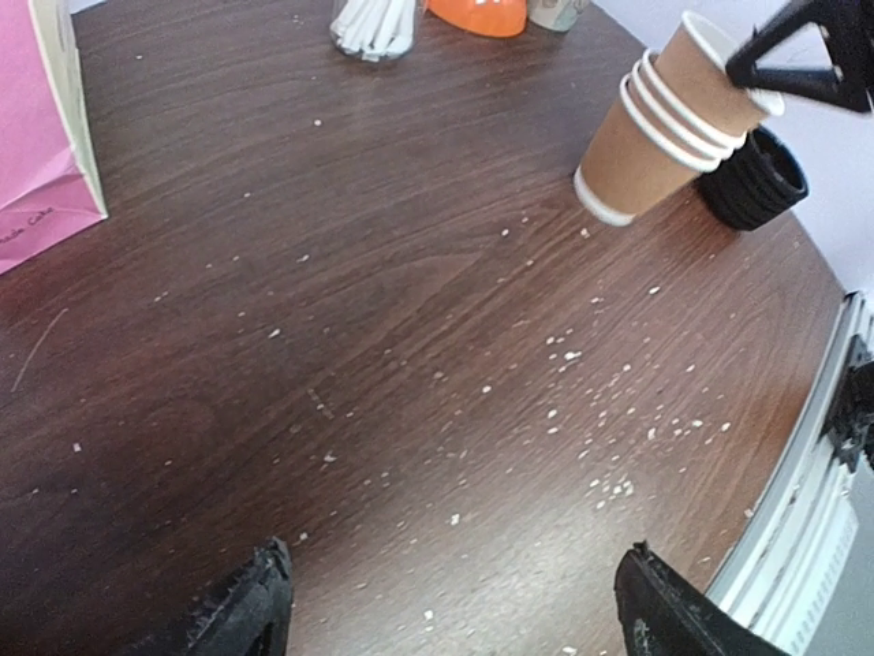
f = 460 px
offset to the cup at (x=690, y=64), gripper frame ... right 13.1 centimetres; up 14.3 centimetres; forward 18.8 centimetres
